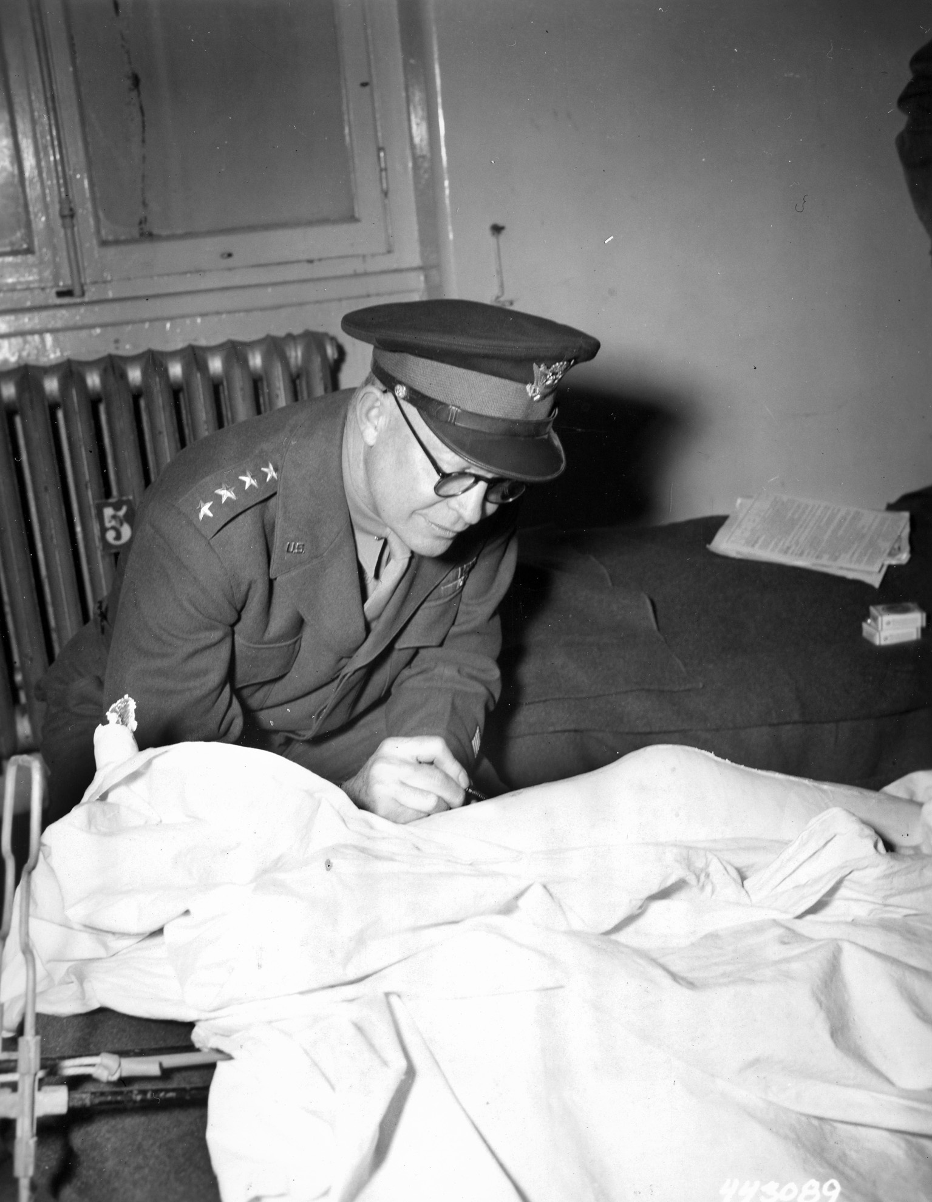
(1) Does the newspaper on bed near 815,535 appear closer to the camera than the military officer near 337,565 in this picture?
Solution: no
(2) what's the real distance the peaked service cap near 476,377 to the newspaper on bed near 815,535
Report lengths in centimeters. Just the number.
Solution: 108.3
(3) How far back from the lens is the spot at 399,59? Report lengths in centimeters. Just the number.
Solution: 276.3
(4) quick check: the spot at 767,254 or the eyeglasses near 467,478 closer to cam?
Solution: eyeglasses near 467,478
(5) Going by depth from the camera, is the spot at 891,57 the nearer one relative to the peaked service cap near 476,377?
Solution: no
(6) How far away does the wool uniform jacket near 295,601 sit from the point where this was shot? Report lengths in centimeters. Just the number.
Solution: 187.2
